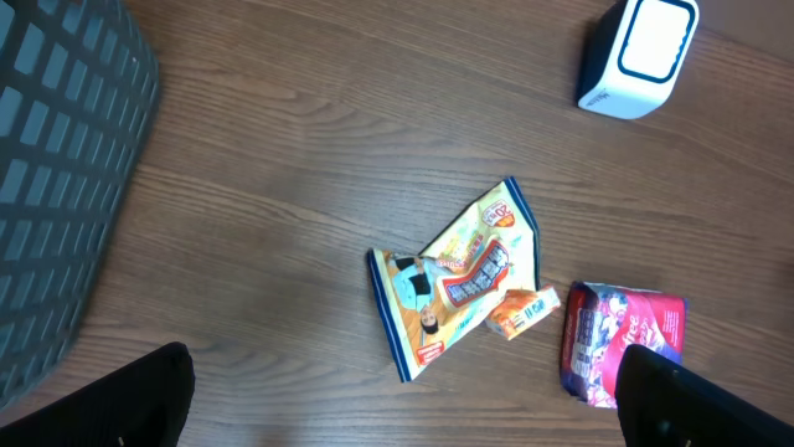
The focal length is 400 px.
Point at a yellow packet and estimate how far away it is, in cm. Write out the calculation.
Pixel: (442, 287)
Opposite edges: (382, 320), (539, 237)
Apparent size = sqrt((539 - 382)^2 + (320 - 237)^2) = 178 px
Physical size: about 19.8 cm
Depth = focal length * physical size / apparent size = 400 * 19.8 / 178 = 44.5 cm
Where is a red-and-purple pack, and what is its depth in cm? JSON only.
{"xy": [618, 316], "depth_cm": 44.0}
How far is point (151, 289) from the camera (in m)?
0.415
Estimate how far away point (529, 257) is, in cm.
44.5
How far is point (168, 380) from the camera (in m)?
0.086
